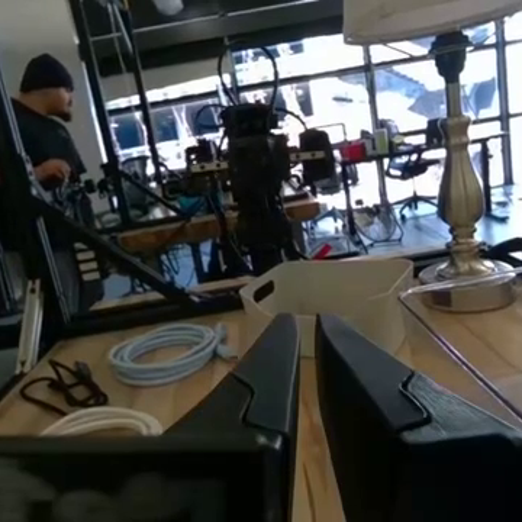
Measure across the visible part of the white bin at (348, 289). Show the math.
Real size ≈ 18.6 cm
Edge pixels: (246, 310), (399, 306)
Size in the image = sqrt((399 - 246)^2 + (310 - 306)^2) = 153 px
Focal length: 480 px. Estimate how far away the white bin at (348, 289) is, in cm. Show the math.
Depth = focal length * real size / size in the image = 480 * 18.6 / 153 = 58.4 cm
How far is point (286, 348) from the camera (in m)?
0.085
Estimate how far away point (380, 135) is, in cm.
411.7
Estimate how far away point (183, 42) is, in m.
4.701
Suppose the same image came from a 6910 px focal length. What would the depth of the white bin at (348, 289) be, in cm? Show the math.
Depth = focal length * real size / size in the image = 6910 * 18.6 / 153 = 840.0 cm
